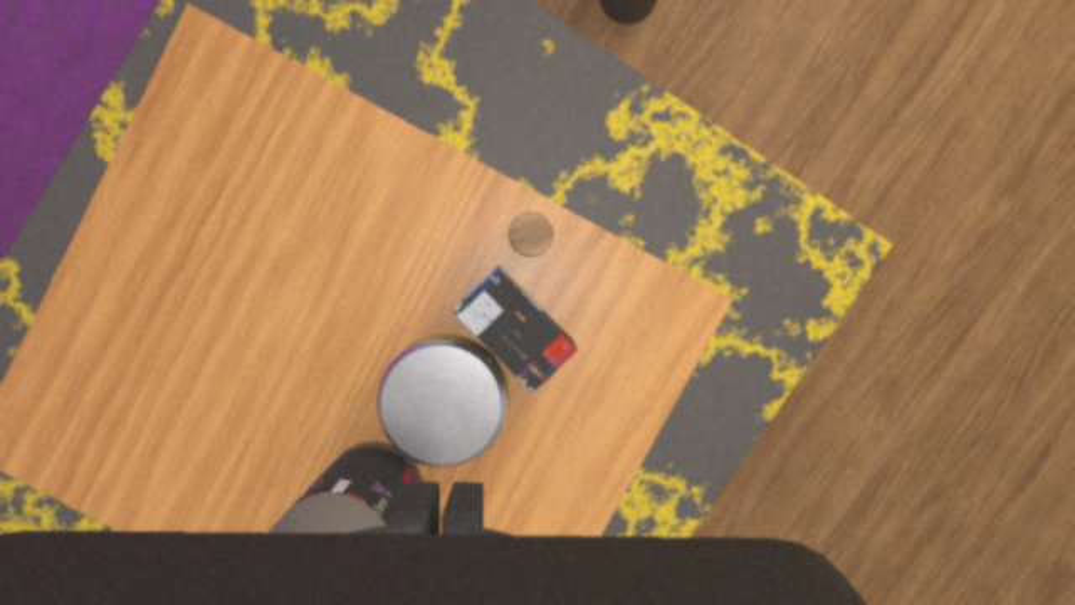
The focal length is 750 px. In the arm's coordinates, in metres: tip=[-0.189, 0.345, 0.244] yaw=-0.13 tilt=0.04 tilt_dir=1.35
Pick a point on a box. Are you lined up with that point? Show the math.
Box: pixel (516, 328)
Going straight down, the gripper lands at: (504, 347)
Error right in the picture: about 0.008 m
Error up in the picture: about 0.012 m
Picture right, in the arm's axes = (cos(yaw), sin(yaw)) = (cos(-0.13), sin(-0.13)) = (0.992, -0.130)
Picture up, in the arm's axes = (-sin(yaw), cos(yaw)) = (0.130, 0.992)
Move = error right * picture right + error up * picture up = 0.008 * (0.992, -0.130) + 0.012 * (0.130, 0.992) = (0.009, 0.011) m
Target = tip + move = (-0.189, 0.345) + (0.009, 0.011) = (-0.180, 0.356) m
Distance to move = sqrt(0.009^2 + 0.011^2) = 0.014 m
Lined up (within 0.02 m)? 0.014 < 0.02, so yes
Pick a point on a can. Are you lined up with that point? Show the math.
Can: pixel (442, 400)
Going straight down, the gripper lands at: (504, 347)
Error right in the picture: about -0.040 m
Error up in the picture: about -0.036 m
Picture right, in the arm's axes = (cos(yaw), sin(yaw)) = (cos(-0.13), sin(-0.13)) = (0.992, -0.130)
Picture up, in the arm's axes = (-sin(yaw), cos(yaw)) = (0.130, 0.992)
Move = error right * picture right + error up * picture up = -0.040 * (0.992, -0.130) + (-0.036) * (0.130, 0.992) = (-0.044, -0.031) m
Target = tip + move = (-0.189, 0.345) + (-0.044, -0.031) = (-0.233, 0.314) m
Distance to move = sqrt((-0.044)^2 + (-0.031)^2) = 0.054 m
Lined up (within 0.02 m)? 0.054 >= 0.02, so no
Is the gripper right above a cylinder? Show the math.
Cylinder: pixel (531, 234)
Going straight down, the gripper lands at: (504, 347)
Error right in the picture: about 0.017 m
Error up in the picture: about 0.071 m
Picture right, in the arm's axes = (cos(yaw), sin(yaw)) = (cos(-0.13), sin(-0.13)) = (0.992, -0.130)
Picture up, in the arm's axes = (-sin(yaw), cos(yaw)) = (0.130, 0.992)
Move = error right * picture right + error up * picture up = 0.017 * (0.992, -0.130) + 0.071 * (0.130, 0.992) = (0.026, 0.068) m
Target = tip + move = (-0.189, 0.345) + (0.026, 0.068) = (-0.163, 0.413) m
Distance to move = sqrt(0.026^2 + 0.068^2) = 0.073 m
Lined up (within 0.02 m)? 0.073 >= 0.02, so no
